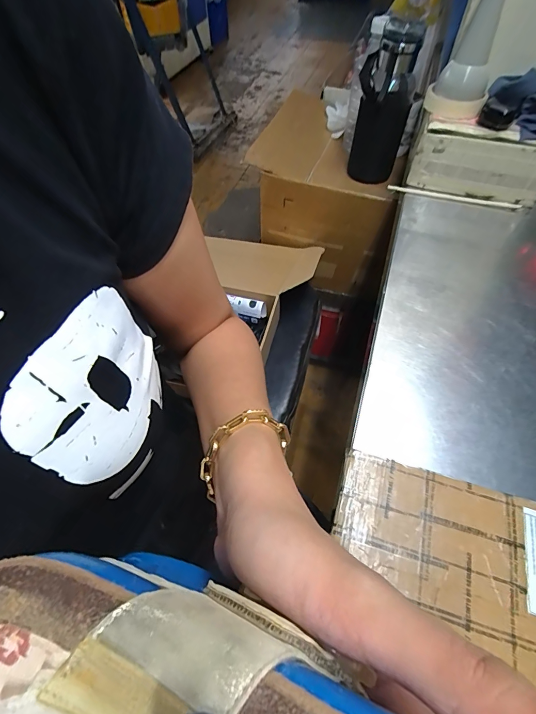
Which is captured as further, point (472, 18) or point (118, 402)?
point (472, 18)

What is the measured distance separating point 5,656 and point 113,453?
0.099m

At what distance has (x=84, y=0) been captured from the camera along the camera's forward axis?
0.419 ft

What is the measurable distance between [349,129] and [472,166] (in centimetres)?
36.7

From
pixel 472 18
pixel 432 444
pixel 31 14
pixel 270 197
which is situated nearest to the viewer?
pixel 31 14

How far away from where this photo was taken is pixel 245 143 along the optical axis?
2.433 m

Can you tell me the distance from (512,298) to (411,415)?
22.6cm

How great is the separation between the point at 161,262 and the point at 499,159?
1.797ft

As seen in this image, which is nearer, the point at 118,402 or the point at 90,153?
the point at 90,153

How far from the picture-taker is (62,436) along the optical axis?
0.169m

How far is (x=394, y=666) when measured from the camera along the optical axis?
87mm

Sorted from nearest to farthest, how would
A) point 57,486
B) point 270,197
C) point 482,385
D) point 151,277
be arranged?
point 57,486, point 151,277, point 482,385, point 270,197

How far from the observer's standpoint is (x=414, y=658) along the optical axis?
84 mm

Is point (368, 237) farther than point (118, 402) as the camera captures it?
Yes

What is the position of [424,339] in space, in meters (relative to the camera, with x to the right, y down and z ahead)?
(0.178, -0.020, 0.403)

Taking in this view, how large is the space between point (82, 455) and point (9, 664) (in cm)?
9.2

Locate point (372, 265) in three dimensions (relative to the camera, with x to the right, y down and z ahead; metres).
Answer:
(0.253, -0.221, 0.861)

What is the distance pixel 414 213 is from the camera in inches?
23.41

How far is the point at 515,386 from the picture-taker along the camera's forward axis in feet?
1.220

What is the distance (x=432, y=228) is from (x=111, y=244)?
59.2cm

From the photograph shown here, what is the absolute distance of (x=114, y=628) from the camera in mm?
93

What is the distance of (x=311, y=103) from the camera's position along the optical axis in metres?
0.929

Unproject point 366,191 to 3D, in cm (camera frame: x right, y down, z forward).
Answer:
(20.0, -33.7, 71.9)
